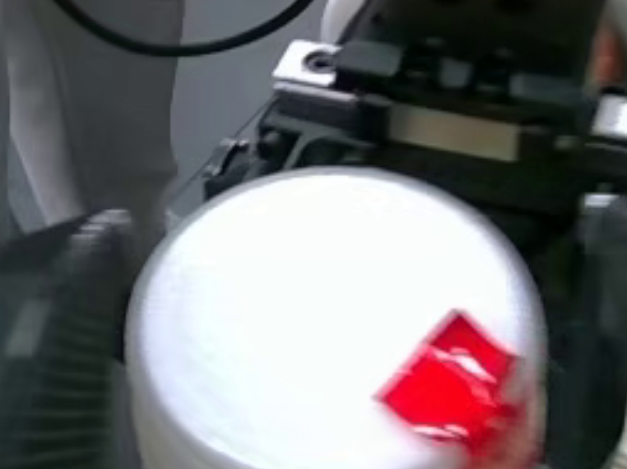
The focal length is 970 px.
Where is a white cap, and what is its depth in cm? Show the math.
Pixel: (282, 309)
Edge pixels: (134, 388), (541, 388)
Apparent size = 541 - 134 = 407 px
Real size ~ 3.5 cm
Distance from the camera = focal length * real size / apparent size = 970 * 3.5 / 407 = 8.3 cm
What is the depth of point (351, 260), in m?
0.09
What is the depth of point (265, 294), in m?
0.09
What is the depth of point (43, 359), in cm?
7.1
